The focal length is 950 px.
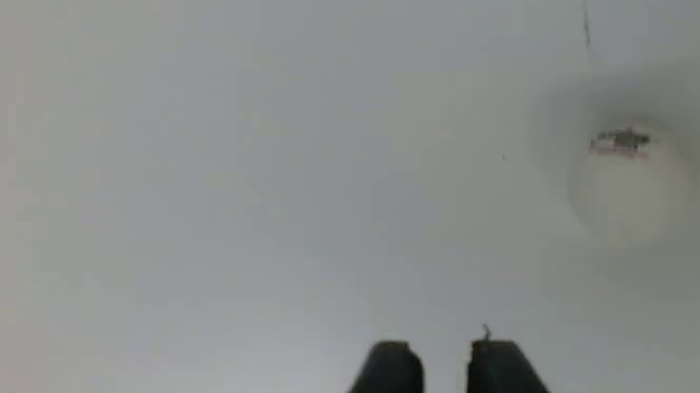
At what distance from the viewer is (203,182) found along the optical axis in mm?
342

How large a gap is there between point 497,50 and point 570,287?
0.293ft

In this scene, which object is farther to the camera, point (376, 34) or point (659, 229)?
point (376, 34)

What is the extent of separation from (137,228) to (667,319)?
18.5 centimetres

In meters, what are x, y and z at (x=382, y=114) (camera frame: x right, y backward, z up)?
(0.012, -0.341, 0.029)

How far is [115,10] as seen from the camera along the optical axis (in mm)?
358

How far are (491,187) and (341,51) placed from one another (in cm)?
7.4

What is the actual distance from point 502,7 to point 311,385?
15.1 cm

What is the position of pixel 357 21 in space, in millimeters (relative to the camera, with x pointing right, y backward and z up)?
(3, -349, 64)

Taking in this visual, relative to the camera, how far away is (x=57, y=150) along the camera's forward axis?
349 millimetres

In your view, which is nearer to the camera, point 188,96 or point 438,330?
point 438,330

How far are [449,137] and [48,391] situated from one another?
6.36 inches

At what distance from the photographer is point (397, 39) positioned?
346mm

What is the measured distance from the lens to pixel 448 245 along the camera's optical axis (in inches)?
12.96

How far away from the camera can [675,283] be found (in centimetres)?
31.9

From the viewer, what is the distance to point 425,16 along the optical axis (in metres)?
0.347

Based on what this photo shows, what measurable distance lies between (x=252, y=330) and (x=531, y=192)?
4.22 inches

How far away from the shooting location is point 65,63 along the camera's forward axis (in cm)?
35.6

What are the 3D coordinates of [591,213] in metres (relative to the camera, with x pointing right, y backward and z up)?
(0.084, -0.326, -0.006)

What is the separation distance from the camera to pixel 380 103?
34.2 cm

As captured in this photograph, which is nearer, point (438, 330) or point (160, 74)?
point (438, 330)
